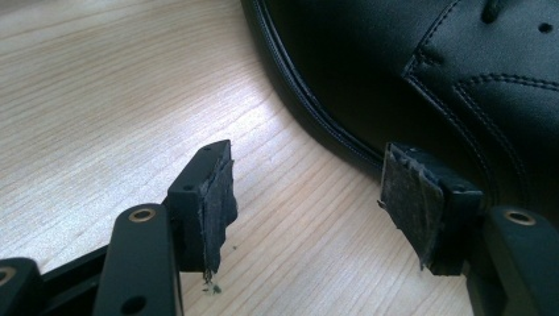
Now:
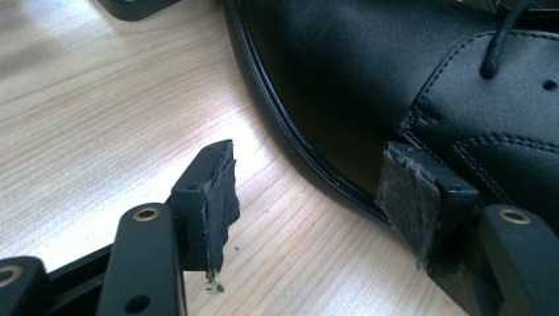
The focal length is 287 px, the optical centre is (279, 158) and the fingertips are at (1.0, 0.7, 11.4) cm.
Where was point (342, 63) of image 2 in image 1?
[350, 13]
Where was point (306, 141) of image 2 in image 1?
[311, 93]
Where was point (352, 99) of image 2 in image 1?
[359, 47]
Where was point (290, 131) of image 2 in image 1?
[296, 82]
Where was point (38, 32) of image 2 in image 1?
out of view
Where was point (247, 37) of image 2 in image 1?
out of view
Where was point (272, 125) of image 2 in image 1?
[278, 78]
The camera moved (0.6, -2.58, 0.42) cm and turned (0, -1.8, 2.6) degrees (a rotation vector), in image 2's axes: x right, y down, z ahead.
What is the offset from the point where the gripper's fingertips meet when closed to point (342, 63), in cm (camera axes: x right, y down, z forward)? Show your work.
Same point in image 1: (350, 13)
Lens distortion: small
Without the rotation = (350, 13) rotated by (0, 1.8, -2.6) degrees = (353, 9)
Parallax in y = 9 - 63 = -54 px
Pixels from centre = 9 - 158 = -149 px
Depth = (focal length × move down - pixels from centre × move ahead) / parallax = (287 × (-2.58) - (-149) × 0.42) / (-54) = (-740.46 - (-62.58)) / (-54) = -677.88 / (-54) = 12.6 cm
Right of the camera = (x - centre x) × depth / focal length = (342 - 279) × 12.6 / 287 = 2.8 cm
Down from the camera = (y - centre y) × depth / focal length = (63 - 158) × 12.6 / 287 = -4.2 cm
Offset = (right, down, depth) - fingertips = (2.8, -4.2, 12.6) - (1.0, 0.7, 11.4) = (1.8, -4.9, 1.2) cm
Between the fingers? no
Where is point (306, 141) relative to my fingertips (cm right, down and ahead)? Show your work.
Same point in image 1: (311, 93)
Lens distortion: small
Without the rotation = (311, 93) rotated by (0, 1.8, -2.6) degrees = (317, 91)
Parallax in y = 91 - 141 = -50 px
Pixels from centre = 91 - 158 = -67 px
Depth = (focal length × move down - pixels from centre × move ahead) / parallax = (287 × (-2.58) - (-67) × 0.42) / (-50) = (-740.46 - (-28.14)) / (-50) = -712.32 / (-50) = 14.2 cm
Right of the camera = (x - centre x) × depth / focal length = (306 - 279) × 14.2 / 287 = 1.3 cm
Down from the camera = (y - centre y) × depth / focal length = (141 - 158) × 14.2 / 287 = -0.8 cm
Offset = (right, down, depth) - fingertips = (1.3, -0.8, 14.2) - (1.0, 0.7, 11.4) = (0.3, -1.5, 2.8) cm
Between the fingers? no
